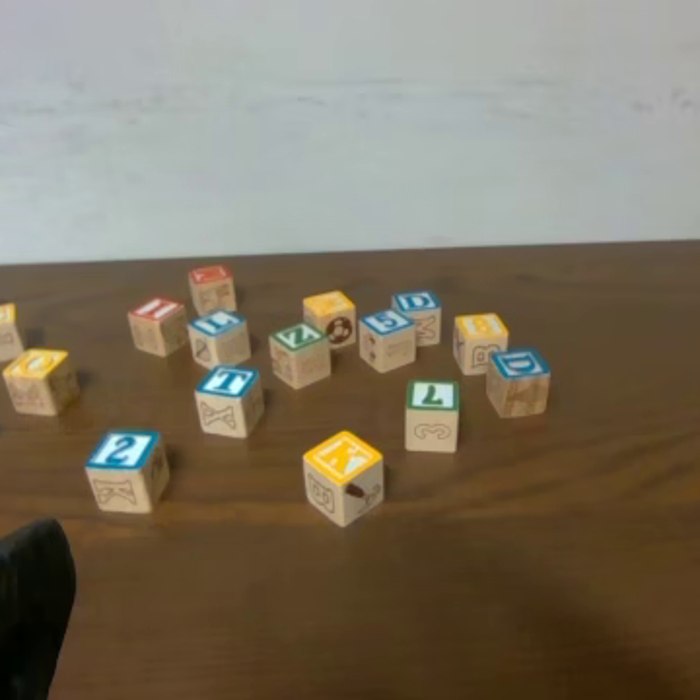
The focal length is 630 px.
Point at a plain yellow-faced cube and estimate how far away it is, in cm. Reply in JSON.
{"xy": [345, 459], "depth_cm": 31.6}
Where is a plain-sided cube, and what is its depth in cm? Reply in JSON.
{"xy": [129, 469], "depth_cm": 31.1}
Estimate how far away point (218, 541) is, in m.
0.311
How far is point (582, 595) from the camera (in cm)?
28.3
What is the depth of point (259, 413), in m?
0.389
